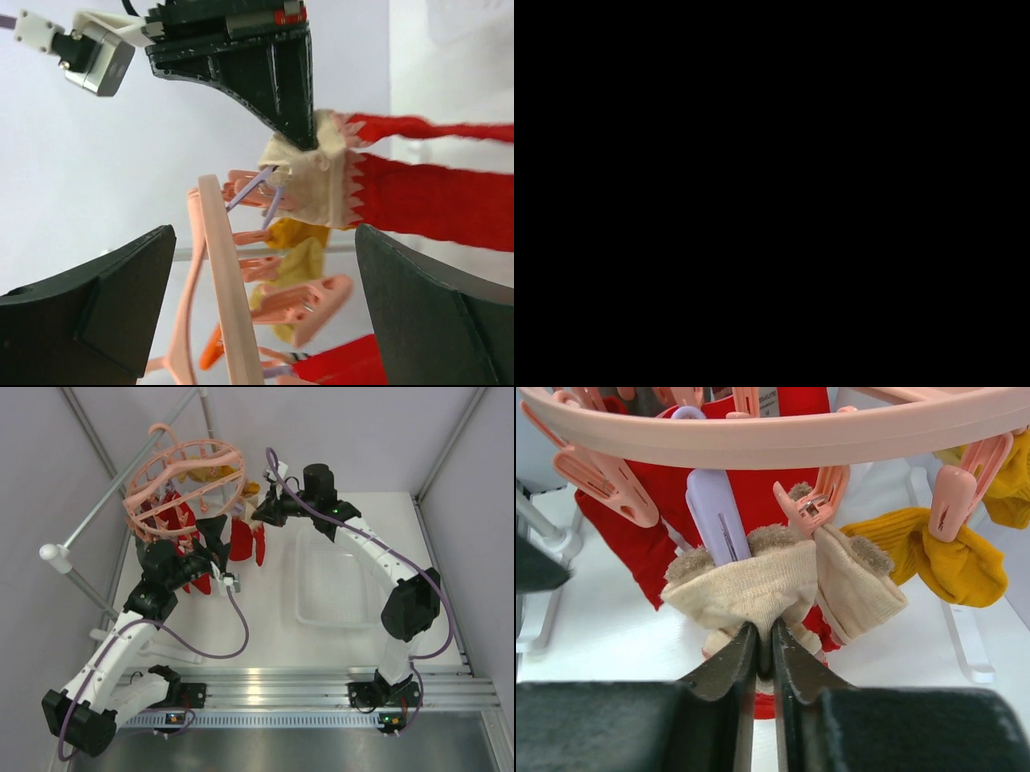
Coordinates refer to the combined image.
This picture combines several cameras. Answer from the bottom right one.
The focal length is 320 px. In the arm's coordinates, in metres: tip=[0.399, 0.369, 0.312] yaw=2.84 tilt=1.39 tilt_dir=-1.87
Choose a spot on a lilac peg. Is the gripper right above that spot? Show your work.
Lilac peg: at (714, 511)
Where the gripper would land: (765, 624)
Gap right in the image ≈ -0.019 m
Gap up in the image ≈ 0.024 m
Image right, in the arm's axes = (cos(yaw), sin(yaw)) = (cos(2.84), sin(2.84)) = (-0.955, 0.297)
Image up, in the arm's axes = (-sin(yaw), cos(yaw)) = (-0.297, -0.955)
Move = gap right × image right + gap up × image up = -0.019 × (-0.955, 0.297) + 0.024 × (-0.297, -0.955) = (0.011, -0.029) m
New position = tip + move = (0.399, 0.369) + (0.011, -0.029) = (0.410, 0.340) m
Distance to move = √(0.011² + (-0.029)²) = 0.031 m
Lined up (within 0.02 m)? 0.031 ≥ 0.02, so no
